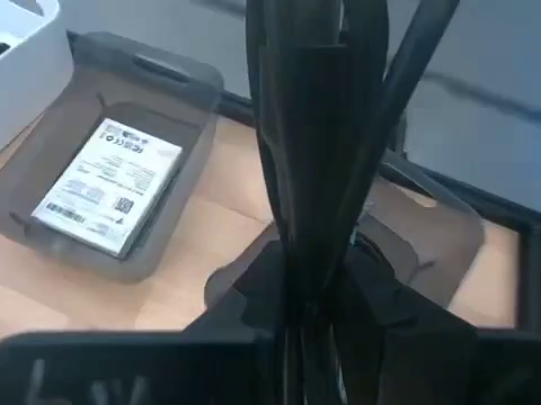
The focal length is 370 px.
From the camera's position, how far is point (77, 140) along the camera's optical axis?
36.1cm

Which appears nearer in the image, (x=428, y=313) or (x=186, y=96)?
(x=428, y=313)

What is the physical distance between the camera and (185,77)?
0.35 meters

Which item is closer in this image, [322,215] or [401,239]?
[322,215]

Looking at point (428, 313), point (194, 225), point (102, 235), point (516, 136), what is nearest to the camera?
point (428, 313)

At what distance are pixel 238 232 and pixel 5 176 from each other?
0.22 metres

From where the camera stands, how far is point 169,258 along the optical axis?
322mm

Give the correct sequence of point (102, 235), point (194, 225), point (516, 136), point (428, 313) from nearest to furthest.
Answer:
1. point (428, 313)
2. point (102, 235)
3. point (194, 225)
4. point (516, 136)

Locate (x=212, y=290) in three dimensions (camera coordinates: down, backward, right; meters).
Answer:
(0.076, -0.313, -0.050)

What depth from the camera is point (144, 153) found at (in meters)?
0.34

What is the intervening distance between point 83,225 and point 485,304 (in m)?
0.37

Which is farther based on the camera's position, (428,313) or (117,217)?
(117,217)

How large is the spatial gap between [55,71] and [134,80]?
79 mm

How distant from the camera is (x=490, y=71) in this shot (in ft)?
1.30

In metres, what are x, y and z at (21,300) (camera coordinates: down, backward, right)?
(0.079, -0.287, -0.200)

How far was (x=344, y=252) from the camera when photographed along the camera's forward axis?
0.286 feet

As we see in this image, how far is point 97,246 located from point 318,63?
277mm

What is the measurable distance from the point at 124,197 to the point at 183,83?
12.5 centimetres

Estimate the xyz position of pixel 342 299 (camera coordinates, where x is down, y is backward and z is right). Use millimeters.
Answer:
(21, -80, 15)

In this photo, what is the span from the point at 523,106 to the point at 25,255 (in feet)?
1.71

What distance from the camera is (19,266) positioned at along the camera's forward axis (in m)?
0.30

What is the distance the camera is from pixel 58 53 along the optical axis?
0.35 meters

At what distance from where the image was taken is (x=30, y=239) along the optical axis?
30.3cm
